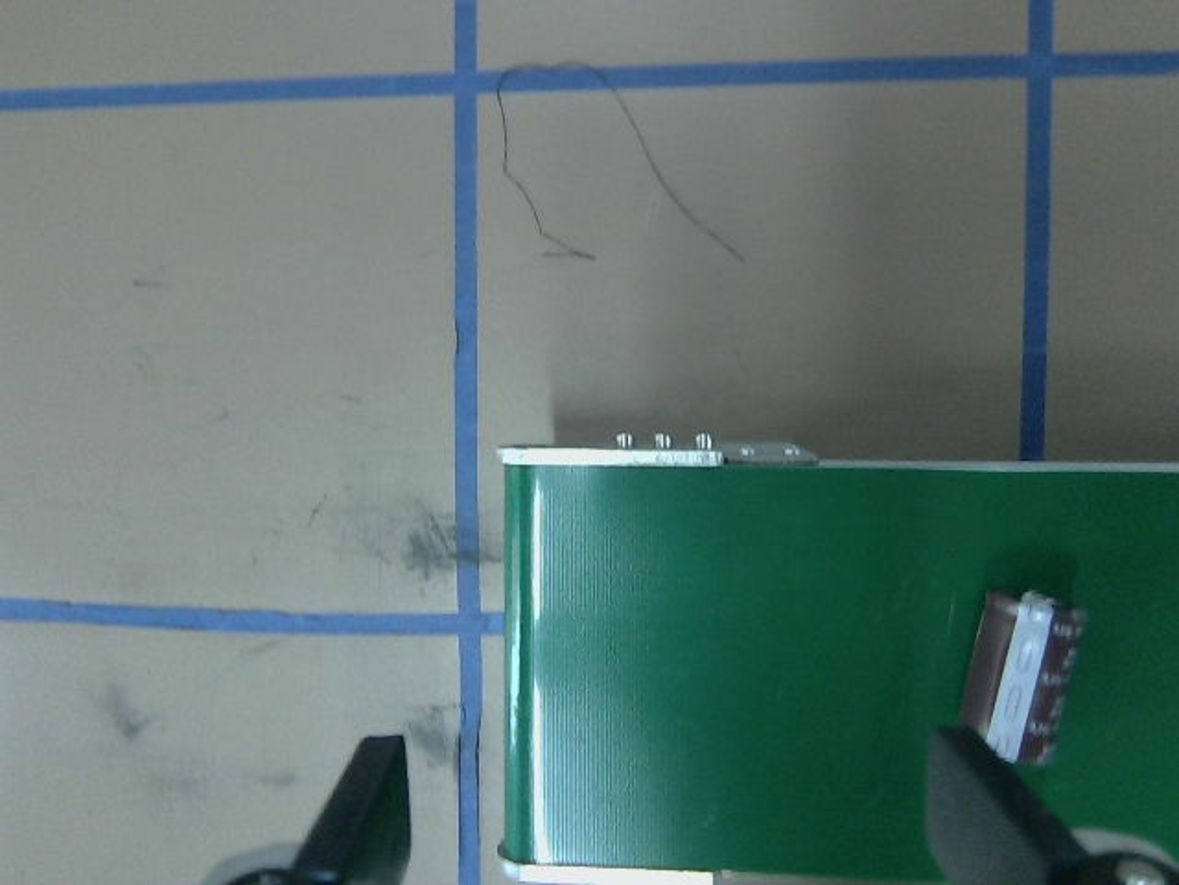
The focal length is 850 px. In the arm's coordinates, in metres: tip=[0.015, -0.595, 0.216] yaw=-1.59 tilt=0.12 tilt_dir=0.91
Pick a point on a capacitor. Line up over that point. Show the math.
Capacitor: at (1028, 631)
Going straight down, the gripper lands at: (668, 587)
Offset right in the picture ~ 0.121 m
Offset up in the picture ~ -0.012 m
Picture right, in the arm's axes = (cos(yaw), sin(yaw)) = (cos(-1.59), sin(-1.59)) = (-0.019, -1.000)
Picture up, in the arm's axes = (-sin(yaw), cos(yaw)) = (1.000, -0.019)
Move = offset right * picture right + offset up * picture up = 0.121 * (-0.019, -1.000) + (-0.012) * (1.000, -0.019) = (-0.014, -0.121) m
New position = tip + move = (0.015, -0.595) + (-0.014, -0.121) = (0.001, -0.716) m
Distance to move = sqrt((-0.014)**2 + (-0.121)**2) = 0.122 m
Already lined up (within 0.02 m)? 0.122 >= 0.02, so no
